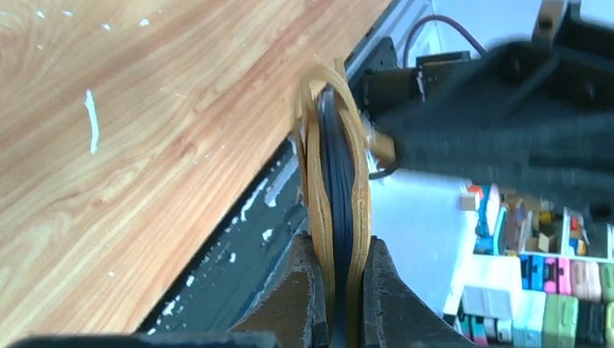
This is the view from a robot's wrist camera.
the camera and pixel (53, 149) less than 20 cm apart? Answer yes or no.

No

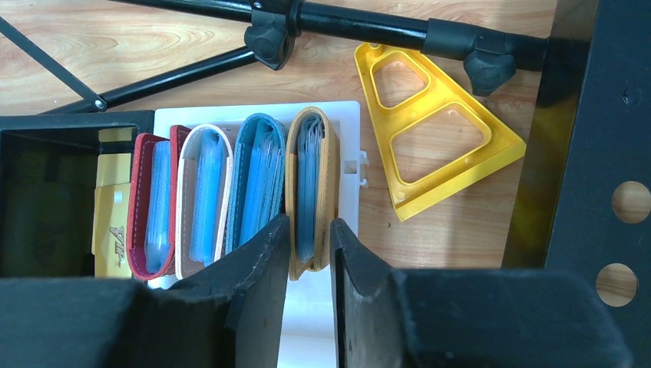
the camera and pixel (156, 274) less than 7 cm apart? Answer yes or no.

No

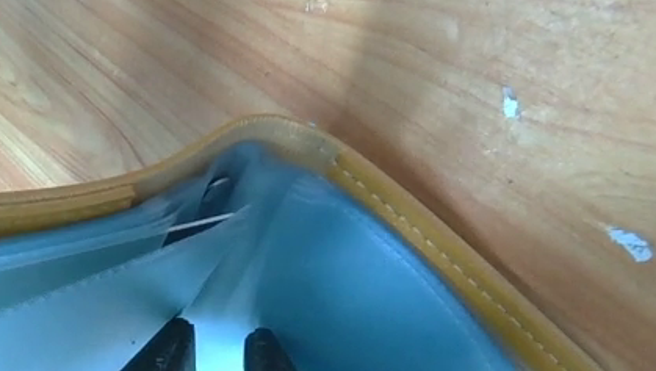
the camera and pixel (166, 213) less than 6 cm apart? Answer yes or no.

No

